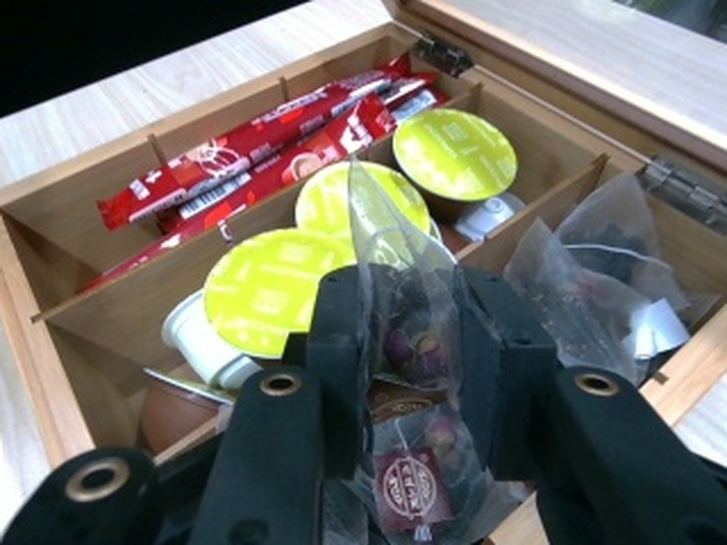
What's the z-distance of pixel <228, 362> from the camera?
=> Roughly 182 millimeters.
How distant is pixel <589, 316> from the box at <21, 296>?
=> Roughly 194 millimeters.
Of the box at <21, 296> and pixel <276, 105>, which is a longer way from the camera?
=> Pixel <276, 105>.
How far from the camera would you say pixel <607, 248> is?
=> Roughly 176 millimeters.
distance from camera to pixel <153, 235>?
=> Roughly 244 millimeters.
